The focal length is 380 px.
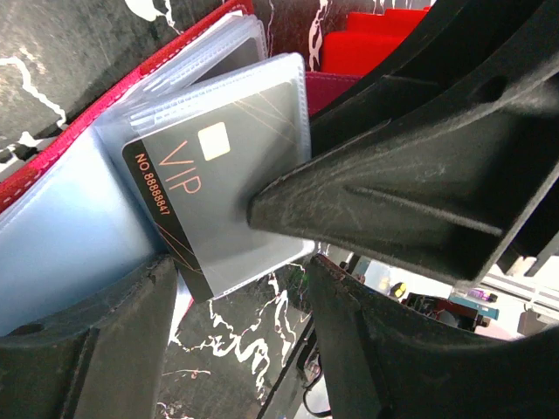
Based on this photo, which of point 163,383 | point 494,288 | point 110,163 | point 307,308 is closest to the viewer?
point 110,163

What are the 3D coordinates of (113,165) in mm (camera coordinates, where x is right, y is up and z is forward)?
(-49, 13, 108)

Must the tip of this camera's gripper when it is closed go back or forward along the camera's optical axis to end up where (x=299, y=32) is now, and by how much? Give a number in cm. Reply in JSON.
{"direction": "forward", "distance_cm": 4.1}

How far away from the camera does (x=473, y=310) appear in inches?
16.11

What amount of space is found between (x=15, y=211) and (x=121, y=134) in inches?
1.29

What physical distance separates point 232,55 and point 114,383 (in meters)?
0.10

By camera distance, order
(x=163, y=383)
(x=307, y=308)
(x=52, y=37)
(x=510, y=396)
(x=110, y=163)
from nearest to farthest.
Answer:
(x=510, y=396)
(x=52, y=37)
(x=110, y=163)
(x=163, y=383)
(x=307, y=308)

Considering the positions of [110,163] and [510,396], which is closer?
[510,396]

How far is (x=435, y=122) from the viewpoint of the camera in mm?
107

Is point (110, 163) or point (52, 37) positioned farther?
point (110, 163)

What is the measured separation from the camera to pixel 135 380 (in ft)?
0.30

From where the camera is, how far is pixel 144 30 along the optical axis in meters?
0.11

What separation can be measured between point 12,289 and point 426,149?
0.400 ft

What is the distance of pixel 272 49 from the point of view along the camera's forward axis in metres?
0.17

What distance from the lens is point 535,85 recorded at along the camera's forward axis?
0.10 metres

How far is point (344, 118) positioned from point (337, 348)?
0.08 m

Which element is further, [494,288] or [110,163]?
[494,288]

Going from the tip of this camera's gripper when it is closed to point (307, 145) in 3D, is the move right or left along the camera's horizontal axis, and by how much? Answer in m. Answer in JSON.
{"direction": "right", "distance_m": 0.025}

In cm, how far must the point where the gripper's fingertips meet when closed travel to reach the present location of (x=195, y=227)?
2.9

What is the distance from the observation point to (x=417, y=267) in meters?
0.13

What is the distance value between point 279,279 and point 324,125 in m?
0.16

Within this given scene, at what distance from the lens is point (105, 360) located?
72mm

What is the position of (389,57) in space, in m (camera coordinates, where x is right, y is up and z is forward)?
(0.040, 0.056, 0.142)

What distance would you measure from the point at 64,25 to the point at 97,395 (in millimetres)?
86

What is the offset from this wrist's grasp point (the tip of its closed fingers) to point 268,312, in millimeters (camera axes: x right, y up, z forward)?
(7, -56, 129)

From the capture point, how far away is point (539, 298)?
70.1cm

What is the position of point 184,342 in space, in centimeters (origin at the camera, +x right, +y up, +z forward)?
(-4.8, -6.8, 18.8)
